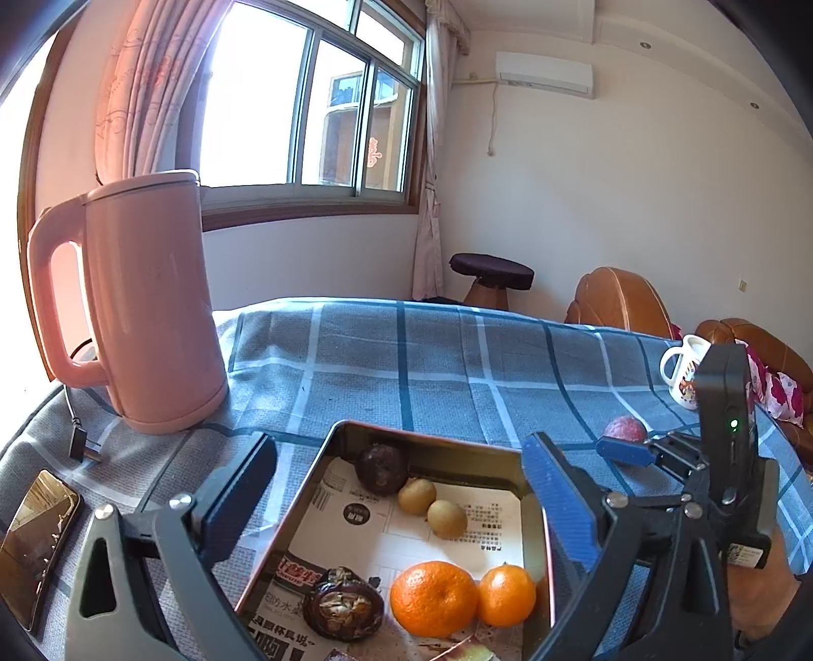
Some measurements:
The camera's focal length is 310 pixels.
(1) Placing a thin print of this photo face up on a lightbox and looking down, which side would the pink kettle at <156, 393> appear on: right or left?
Solution: left
(2) If a finger tracing straight across the picture must touch the pink kettle at <156, 393> before the dark wrinkled fruit at <379, 464>, does it start from the left or right?
Solution: left
